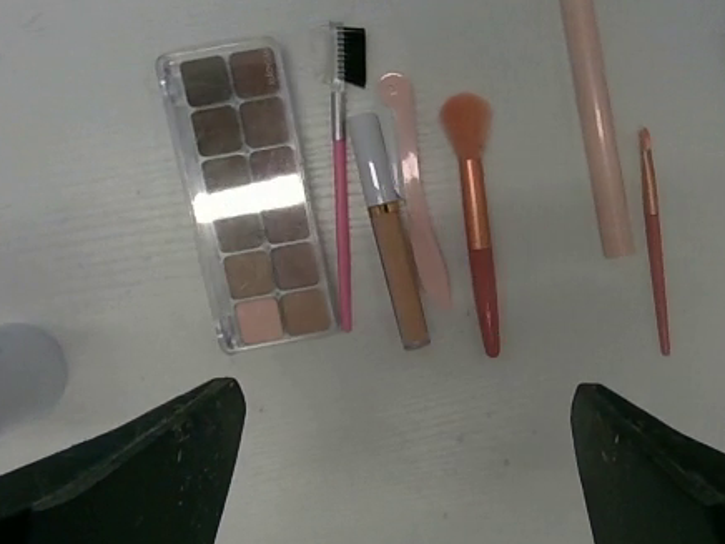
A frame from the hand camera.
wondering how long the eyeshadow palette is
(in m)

I make the eyeshadow palette about 0.130 metres.

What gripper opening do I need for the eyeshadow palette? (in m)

Maybe 0.051 metres.

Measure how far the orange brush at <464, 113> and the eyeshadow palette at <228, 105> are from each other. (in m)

Best guess: 0.102 metres.

